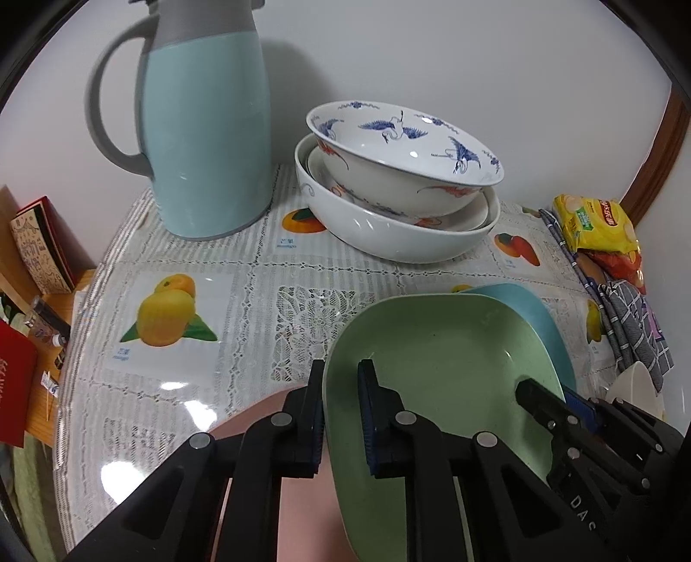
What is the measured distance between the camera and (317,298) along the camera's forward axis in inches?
7.98

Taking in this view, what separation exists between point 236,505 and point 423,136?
1.101ft

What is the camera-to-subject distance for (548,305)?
23.8 cm

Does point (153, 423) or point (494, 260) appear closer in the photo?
point (153, 423)

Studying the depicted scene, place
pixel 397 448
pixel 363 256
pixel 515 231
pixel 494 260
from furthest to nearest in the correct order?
1. pixel 515 231
2. pixel 494 260
3. pixel 363 256
4. pixel 397 448

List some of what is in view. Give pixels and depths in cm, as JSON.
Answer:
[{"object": "pink plate", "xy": [298, 510], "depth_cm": 11.6}]

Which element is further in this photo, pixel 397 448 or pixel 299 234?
pixel 299 234

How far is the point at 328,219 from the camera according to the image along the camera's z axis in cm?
19.4

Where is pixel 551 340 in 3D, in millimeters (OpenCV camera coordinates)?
(189, 35, 182)

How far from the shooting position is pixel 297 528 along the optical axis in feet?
0.363

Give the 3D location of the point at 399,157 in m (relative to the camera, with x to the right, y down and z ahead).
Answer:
(0.066, -0.163, 0.267)

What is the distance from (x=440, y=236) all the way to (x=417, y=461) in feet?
0.478

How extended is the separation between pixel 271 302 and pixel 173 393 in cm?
9.9

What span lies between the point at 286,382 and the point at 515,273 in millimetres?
264

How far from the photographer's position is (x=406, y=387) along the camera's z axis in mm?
135

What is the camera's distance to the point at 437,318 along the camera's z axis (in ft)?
0.474

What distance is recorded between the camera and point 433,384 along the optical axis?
5.42 inches

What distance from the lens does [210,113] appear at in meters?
0.138
